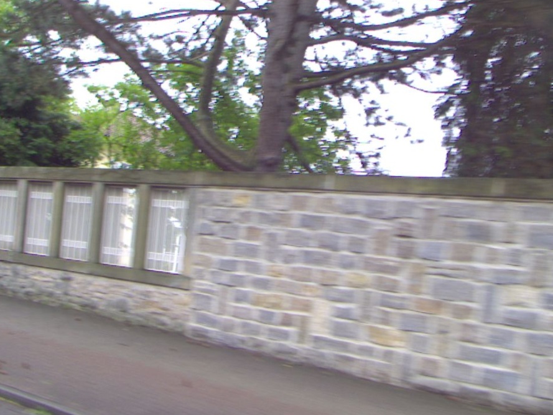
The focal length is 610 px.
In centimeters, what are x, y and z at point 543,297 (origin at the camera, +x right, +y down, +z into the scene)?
(271, 89, 618)

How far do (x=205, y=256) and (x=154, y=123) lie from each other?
28.0 feet

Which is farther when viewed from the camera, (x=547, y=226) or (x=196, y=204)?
(x=196, y=204)

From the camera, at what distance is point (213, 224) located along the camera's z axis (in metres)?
8.52

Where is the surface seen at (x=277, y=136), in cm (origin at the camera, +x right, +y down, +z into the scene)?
(2, -109, 1013)

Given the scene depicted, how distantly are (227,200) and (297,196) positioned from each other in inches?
42.6

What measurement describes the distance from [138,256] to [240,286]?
6.29 ft

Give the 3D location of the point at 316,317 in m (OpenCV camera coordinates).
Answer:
(0.50, 1.31, 7.49)

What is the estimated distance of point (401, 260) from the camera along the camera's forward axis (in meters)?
7.07

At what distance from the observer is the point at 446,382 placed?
6.62 m

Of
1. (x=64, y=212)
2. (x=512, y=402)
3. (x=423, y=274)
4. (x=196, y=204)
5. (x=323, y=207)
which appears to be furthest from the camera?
(x=64, y=212)

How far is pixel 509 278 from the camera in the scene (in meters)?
6.39

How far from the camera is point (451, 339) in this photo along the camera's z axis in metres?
6.62

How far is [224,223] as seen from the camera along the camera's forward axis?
8.37 metres

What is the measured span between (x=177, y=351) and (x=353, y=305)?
2247 mm

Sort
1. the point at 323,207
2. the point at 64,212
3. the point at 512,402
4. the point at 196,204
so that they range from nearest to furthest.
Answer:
the point at 512,402, the point at 323,207, the point at 196,204, the point at 64,212

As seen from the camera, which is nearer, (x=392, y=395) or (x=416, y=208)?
(x=392, y=395)

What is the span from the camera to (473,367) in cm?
648

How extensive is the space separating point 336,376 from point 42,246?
5960 mm

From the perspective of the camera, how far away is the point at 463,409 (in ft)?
20.5

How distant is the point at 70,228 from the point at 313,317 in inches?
189

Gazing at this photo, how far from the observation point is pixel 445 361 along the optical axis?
6.64m

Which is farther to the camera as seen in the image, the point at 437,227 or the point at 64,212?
the point at 64,212
